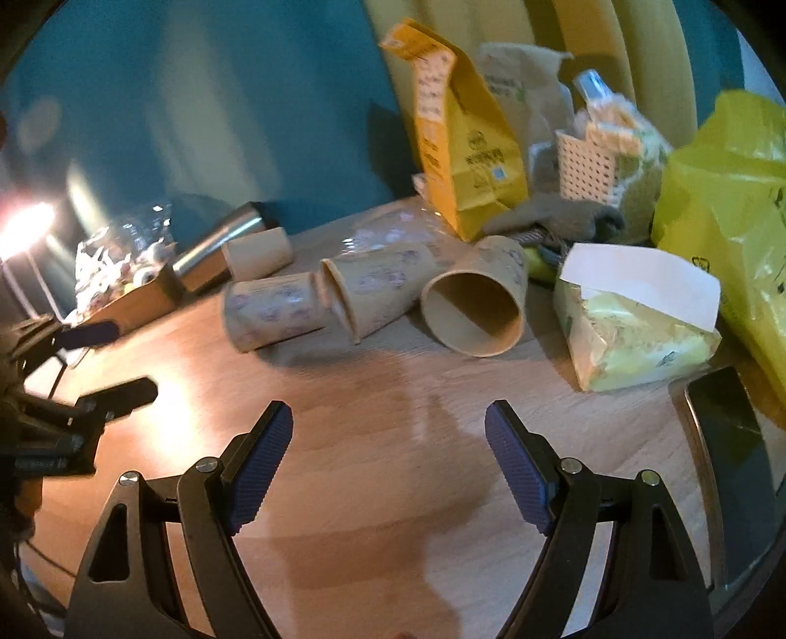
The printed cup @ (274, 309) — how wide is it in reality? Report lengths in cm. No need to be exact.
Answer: About 6 centimetres.
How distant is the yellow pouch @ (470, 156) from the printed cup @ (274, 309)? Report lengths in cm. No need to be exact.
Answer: About 25 centimetres.
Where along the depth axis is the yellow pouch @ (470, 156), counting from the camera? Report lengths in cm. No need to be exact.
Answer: About 28 centimetres.
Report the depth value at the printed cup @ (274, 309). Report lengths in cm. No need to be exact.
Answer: About 25 centimetres.
